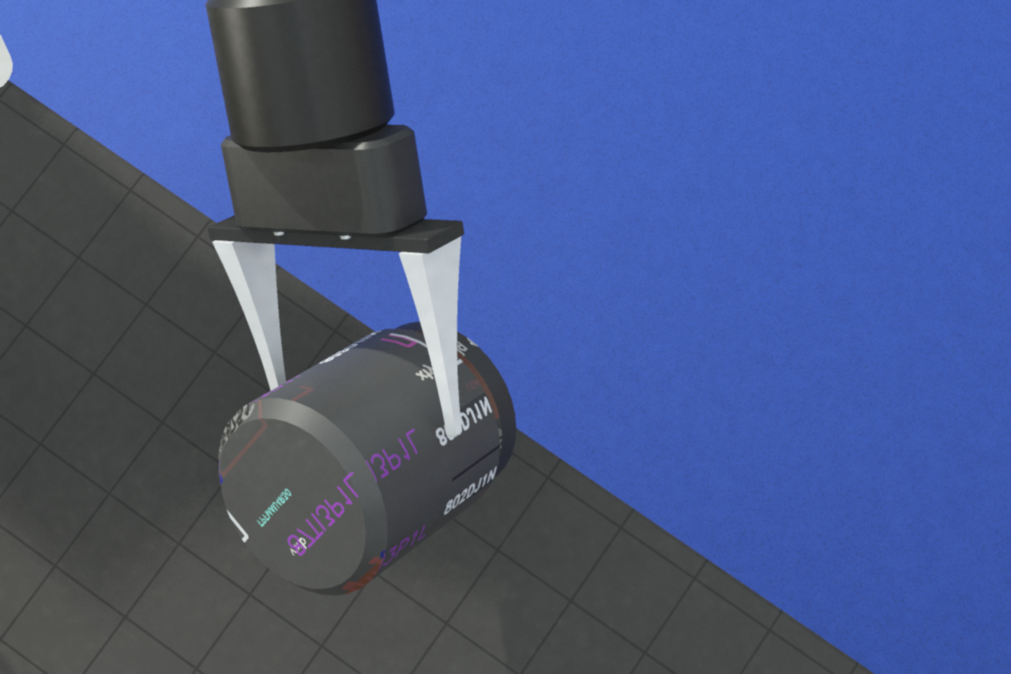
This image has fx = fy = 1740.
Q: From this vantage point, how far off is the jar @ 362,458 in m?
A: 0.66 metres
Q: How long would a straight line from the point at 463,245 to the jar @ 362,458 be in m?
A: 0.99 metres
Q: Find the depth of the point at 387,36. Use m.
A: 1.68 metres
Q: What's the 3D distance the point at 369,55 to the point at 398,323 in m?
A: 0.98 metres
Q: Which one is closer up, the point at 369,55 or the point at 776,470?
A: the point at 369,55
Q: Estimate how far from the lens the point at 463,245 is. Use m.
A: 1.64 metres
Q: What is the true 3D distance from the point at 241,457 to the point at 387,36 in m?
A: 1.05 metres
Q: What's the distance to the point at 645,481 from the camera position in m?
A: 1.59 metres
